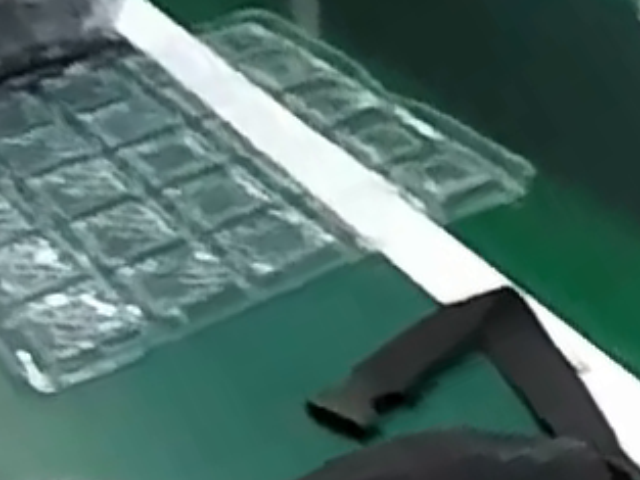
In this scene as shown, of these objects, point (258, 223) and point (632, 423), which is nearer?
point (632, 423)

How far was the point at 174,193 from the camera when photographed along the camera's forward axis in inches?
34.34

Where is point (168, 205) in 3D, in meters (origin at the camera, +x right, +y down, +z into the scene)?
(-0.087, -0.020, 0.861)

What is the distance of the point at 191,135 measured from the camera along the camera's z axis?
931 millimetres

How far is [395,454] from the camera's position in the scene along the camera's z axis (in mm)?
519

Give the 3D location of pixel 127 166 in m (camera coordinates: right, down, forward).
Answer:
(-0.117, -0.045, 0.914)

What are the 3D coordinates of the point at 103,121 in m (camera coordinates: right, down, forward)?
(-0.138, -0.076, 0.960)

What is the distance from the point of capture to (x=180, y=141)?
3.036 ft

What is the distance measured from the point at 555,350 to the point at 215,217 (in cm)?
23.6

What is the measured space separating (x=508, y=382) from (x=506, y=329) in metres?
0.033

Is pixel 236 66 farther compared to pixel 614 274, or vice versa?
pixel 236 66

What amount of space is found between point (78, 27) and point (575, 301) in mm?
393

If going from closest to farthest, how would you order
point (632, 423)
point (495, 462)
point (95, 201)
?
point (495, 462), point (632, 423), point (95, 201)

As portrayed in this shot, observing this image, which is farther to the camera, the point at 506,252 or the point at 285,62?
the point at 285,62

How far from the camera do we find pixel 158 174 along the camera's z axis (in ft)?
2.949

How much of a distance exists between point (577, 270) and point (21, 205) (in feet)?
1.103

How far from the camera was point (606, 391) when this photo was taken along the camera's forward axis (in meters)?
0.690

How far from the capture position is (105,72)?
100.6 cm

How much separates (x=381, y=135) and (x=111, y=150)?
0.168 m

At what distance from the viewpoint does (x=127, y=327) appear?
0.760m

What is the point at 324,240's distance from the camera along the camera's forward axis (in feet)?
2.675

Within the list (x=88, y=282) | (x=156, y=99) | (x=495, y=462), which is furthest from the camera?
(x=156, y=99)

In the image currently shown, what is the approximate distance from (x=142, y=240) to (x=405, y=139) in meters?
0.175
